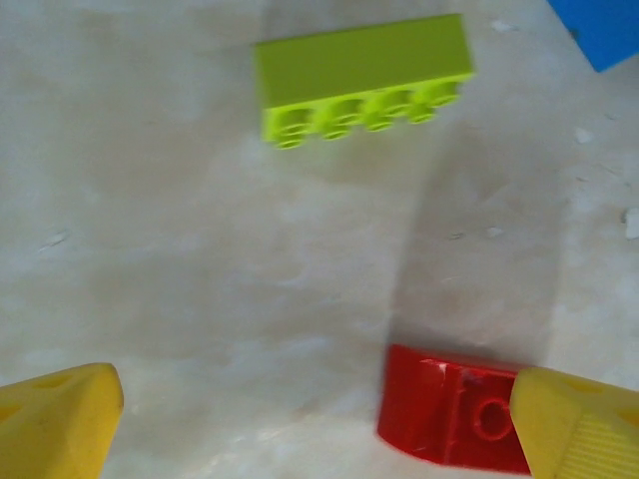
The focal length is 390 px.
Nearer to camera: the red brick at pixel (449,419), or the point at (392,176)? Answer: red brick at pixel (449,419)
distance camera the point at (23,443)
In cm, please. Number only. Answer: 6.5
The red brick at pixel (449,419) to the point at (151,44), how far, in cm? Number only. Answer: 15.7
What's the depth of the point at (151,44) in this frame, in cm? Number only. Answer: 13.2
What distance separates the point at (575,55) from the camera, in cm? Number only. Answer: 15.7
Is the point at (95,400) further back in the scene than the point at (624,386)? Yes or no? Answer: no
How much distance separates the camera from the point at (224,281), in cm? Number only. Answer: 13.3
